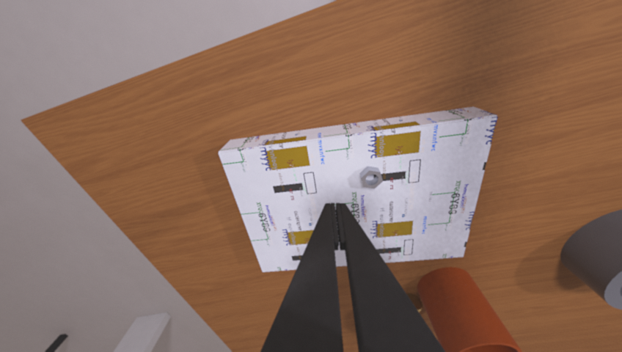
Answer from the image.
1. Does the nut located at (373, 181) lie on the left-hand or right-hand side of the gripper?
Right
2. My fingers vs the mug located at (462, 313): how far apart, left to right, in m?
Right: 0.147 metres
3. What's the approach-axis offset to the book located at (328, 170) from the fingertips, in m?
Roughly 0.069 metres
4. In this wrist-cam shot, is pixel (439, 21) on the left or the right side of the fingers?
Right
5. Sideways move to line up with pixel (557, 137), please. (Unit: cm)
Right: 20.6 centimetres
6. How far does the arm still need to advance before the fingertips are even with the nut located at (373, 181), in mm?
Roughly 65 millimetres
